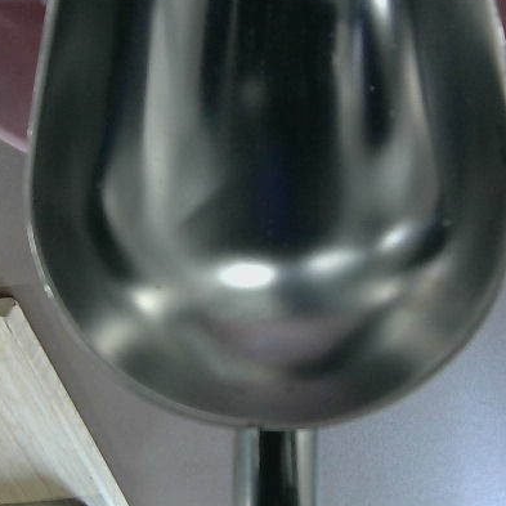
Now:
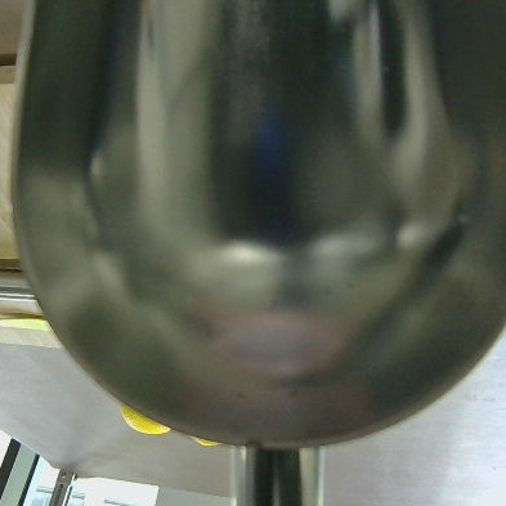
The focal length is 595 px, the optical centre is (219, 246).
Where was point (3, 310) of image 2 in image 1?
out of view
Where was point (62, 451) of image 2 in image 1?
out of view
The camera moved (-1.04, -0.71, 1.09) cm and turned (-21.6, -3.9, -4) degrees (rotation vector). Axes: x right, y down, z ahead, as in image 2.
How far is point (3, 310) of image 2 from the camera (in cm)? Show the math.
In image 1: out of view, so can't triangulate
Depth ≈ 54.6 cm
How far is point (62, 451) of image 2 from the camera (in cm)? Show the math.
In image 1: out of view, so can't triangulate
Depth ≈ 107.2 cm
